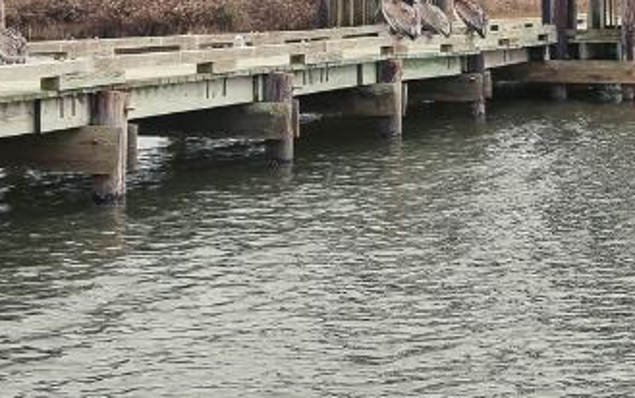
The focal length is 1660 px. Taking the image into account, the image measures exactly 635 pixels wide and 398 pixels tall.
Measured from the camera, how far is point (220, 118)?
2214 cm

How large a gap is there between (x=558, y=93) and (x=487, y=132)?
21.6 feet

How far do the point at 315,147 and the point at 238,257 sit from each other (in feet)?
32.0

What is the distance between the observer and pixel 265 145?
81.8ft

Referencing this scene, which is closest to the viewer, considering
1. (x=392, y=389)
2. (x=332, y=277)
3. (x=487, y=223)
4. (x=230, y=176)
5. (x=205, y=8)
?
(x=392, y=389)

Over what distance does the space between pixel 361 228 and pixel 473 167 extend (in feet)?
19.0

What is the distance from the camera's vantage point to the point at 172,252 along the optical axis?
15443mm

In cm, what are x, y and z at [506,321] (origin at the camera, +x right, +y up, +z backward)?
(141, -91, -1241)

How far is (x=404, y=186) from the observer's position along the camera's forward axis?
2040cm

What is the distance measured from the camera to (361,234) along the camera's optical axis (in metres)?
16.6

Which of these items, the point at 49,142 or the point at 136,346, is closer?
the point at 136,346

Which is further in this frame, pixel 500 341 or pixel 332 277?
pixel 332 277

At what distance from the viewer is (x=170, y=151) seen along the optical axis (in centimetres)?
2450

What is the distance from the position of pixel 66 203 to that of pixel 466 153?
7437 mm

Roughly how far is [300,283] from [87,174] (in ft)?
22.8

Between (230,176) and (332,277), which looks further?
(230,176)

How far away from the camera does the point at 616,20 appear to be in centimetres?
3649

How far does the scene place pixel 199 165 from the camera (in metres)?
22.6

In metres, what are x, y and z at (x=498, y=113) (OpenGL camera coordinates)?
(3.39, 1.60, -30.87)

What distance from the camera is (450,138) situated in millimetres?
26335

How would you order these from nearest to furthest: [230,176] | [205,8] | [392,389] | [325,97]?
1. [392,389]
2. [230,176]
3. [325,97]
4. [205,8]

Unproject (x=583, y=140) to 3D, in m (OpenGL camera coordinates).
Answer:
(4.15, 0.92, -25.74)

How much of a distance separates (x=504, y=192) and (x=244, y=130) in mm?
3985
